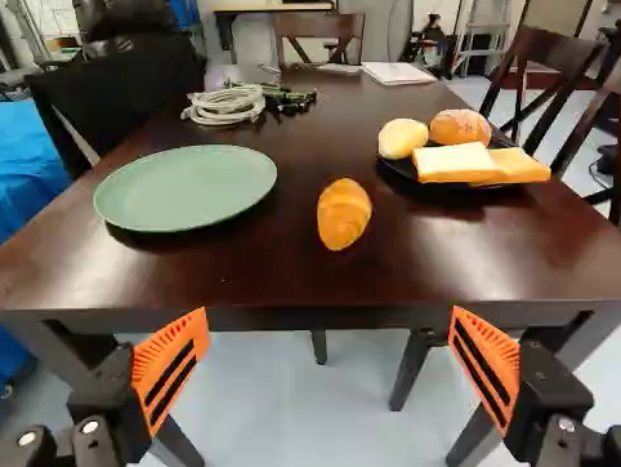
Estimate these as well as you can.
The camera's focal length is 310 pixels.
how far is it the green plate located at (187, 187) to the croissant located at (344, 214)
262 millimetres

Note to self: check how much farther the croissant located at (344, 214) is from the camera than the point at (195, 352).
191 millimetres

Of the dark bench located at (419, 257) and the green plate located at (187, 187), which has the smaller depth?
the dark bench

